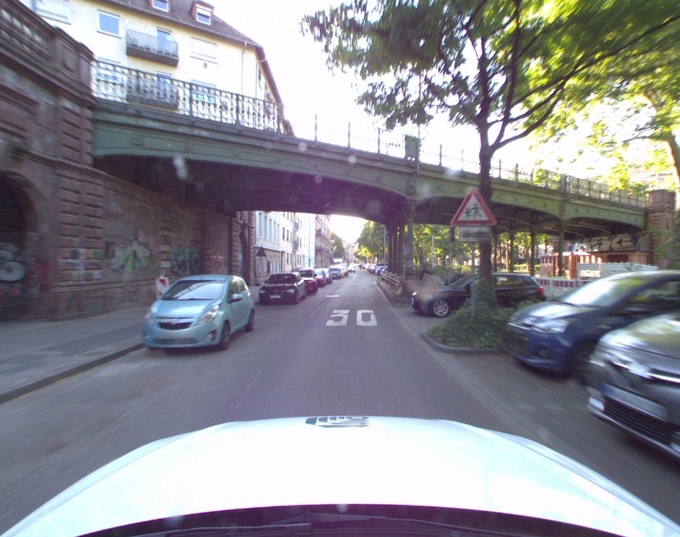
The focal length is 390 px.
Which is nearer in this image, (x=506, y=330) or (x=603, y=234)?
(x=506, y=330)

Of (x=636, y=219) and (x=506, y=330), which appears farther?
(x=636, y=219)

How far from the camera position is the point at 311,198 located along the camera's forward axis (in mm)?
23000

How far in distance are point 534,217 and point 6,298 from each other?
3102 centimetres

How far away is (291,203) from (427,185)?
7.82 meters

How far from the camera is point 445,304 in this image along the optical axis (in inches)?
490

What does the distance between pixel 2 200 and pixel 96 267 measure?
2755 millimetres

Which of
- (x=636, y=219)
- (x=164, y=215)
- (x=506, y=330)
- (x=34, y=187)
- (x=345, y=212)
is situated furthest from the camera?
(x=636, y=219)

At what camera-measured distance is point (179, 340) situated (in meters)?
7.23

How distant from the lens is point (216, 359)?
22.6 ft

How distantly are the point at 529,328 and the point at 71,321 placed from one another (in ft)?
36.5

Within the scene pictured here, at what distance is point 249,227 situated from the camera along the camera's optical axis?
1083 inches

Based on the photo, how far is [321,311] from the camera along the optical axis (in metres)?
14.6

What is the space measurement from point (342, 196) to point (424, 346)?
13.5 m

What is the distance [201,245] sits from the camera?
19.2m

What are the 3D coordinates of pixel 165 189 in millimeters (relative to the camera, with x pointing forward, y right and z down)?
(17164, -7882, -3530)

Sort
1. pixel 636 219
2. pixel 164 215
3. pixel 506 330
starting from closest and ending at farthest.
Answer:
1. pixel 506 330
2. pixel 164 215
3. pixel 636 219

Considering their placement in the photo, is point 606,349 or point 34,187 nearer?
point 606,349

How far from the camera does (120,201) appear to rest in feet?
41.7

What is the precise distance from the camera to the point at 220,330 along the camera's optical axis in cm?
761

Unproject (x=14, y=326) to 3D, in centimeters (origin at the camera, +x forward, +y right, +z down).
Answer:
(947, -816, 143)

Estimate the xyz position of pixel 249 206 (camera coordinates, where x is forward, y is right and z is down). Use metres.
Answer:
(24.42, -5.81, -3.90)

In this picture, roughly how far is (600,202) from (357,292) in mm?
19044
